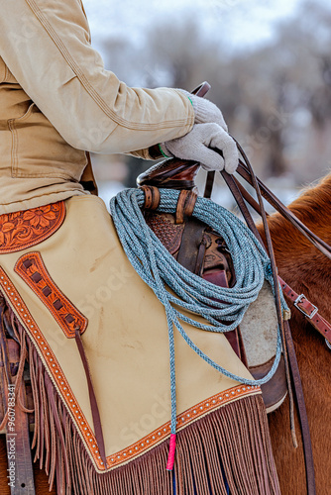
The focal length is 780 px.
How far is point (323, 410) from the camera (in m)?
1.404
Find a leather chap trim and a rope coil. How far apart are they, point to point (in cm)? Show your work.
Leather chap trim: at (50, 293), depth ≈ 129.9 cm
Rope coil: at (189, 282), depth ≈ 133.0 cm
Difference in the image plane ≈ 23.4 cm
Depth difference = 133.0 - 129.9 = 3.1 cm
Distance = √(difference in the image plane² + depth difference²) = √(23.4² + 3.1²) = 23.6 cm
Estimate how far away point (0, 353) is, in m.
1.311
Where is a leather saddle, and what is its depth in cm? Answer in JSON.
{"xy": [214, 269], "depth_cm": 140.0}
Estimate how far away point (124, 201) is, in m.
1.396
